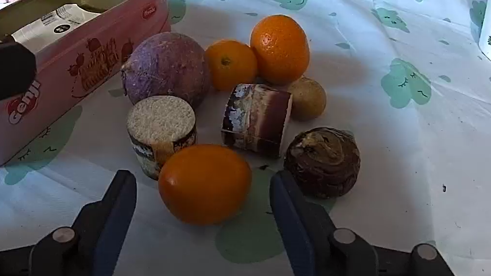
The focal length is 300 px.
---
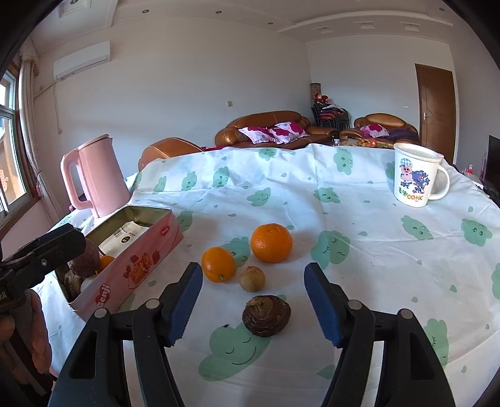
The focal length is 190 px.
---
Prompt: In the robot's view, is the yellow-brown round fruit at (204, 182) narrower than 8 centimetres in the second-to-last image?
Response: Yes

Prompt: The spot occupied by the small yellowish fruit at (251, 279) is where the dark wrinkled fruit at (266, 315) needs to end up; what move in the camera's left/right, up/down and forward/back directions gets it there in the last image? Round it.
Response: Left 1 centimetre / up 2 centimetres / forward 4 centimetres

